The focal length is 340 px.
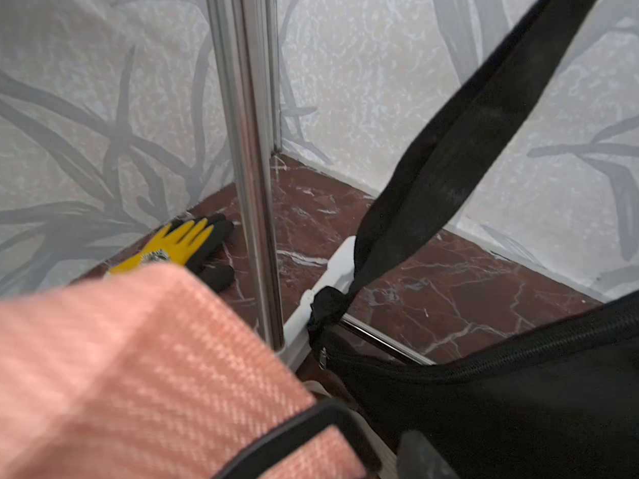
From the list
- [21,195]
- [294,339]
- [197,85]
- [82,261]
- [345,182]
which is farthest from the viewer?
[345,182]

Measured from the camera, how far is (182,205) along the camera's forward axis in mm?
628

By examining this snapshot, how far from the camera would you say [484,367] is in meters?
0.192

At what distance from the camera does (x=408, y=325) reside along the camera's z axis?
1.393 ft

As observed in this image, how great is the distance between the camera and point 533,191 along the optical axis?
19.24 inches

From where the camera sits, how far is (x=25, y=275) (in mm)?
456

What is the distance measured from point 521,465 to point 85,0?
593mm

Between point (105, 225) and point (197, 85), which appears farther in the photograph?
point (197, 85)

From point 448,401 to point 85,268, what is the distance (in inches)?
21.63

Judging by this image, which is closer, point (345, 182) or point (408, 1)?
point (408, 1)

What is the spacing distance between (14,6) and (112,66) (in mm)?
110

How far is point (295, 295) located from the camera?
0.449 m

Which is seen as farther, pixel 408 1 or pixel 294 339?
pixel 408 1

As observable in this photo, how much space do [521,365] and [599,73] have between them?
36.7cm

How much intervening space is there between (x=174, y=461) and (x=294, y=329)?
12.28 inches

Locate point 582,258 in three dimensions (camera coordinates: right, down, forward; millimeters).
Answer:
(355, 25, 492)

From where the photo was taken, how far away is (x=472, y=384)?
200mm

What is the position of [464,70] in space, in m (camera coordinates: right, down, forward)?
(0.187, -0.205, 0.469)

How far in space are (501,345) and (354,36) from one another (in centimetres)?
48.5

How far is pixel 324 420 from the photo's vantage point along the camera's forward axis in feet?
0.219

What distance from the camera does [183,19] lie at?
501 millimetres

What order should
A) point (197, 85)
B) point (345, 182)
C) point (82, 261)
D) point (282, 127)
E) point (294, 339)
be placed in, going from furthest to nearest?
point (282, 127), point (345, 182), point (197, 85), point (82, 261), point (294, 339)

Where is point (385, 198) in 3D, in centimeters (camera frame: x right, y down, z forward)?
(3.6, -2.1, 19.6)
